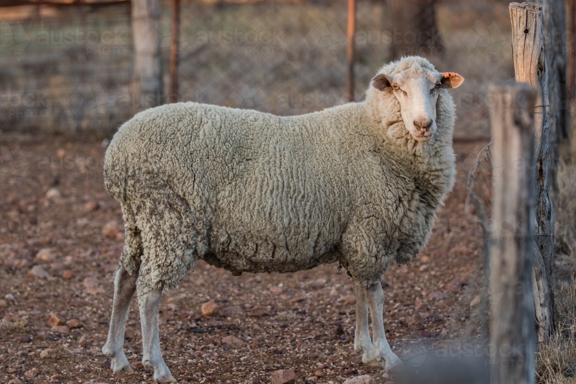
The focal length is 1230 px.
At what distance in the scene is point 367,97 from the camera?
8195mm

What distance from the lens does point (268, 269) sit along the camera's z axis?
25.4ft

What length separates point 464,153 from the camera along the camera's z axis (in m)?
15.7

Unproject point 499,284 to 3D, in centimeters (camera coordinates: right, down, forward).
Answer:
(78, 34, 455)

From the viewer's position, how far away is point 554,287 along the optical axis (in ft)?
24.2

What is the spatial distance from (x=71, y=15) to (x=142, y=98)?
12.4ft

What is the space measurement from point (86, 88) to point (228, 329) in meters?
10.6

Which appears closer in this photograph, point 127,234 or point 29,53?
point 127,234

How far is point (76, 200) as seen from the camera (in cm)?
1391

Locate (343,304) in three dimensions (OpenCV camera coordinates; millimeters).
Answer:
(446, 911, 9977)

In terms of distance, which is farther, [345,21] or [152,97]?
[345,21]

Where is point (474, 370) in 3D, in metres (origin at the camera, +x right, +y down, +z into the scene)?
(0.98, 0.94, 6.49)

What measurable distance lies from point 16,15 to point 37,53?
12.7 ft

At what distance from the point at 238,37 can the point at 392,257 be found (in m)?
17.6

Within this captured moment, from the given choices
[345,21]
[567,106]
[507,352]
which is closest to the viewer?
[507,352]

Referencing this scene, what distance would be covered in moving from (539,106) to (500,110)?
109 inches

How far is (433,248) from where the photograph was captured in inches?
458

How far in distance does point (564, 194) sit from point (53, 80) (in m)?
11.0

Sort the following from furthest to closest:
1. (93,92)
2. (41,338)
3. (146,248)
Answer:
(93,92)
(41,338)
(146,248)

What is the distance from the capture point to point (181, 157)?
7180mm

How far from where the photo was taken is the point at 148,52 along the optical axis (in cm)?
1539

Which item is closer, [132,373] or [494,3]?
[132,373]

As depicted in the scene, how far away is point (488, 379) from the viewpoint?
6.37 m
